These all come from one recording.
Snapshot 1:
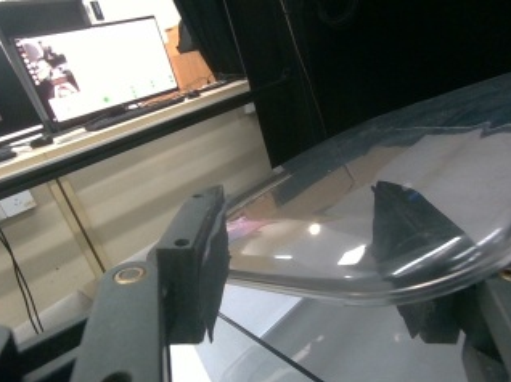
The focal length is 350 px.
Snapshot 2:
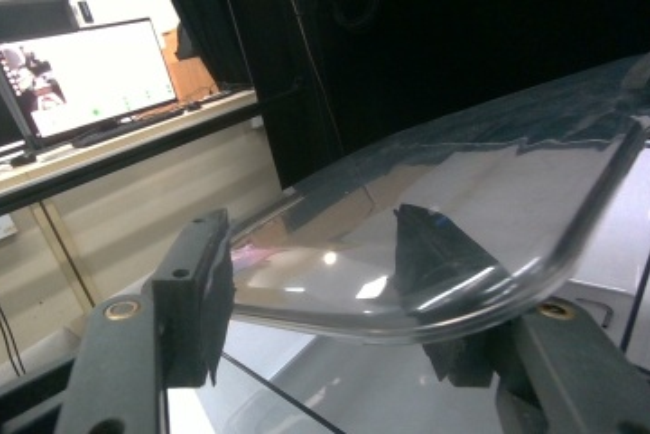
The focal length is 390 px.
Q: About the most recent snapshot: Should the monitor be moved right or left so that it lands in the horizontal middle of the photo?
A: Right
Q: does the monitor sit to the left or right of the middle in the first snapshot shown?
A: Left
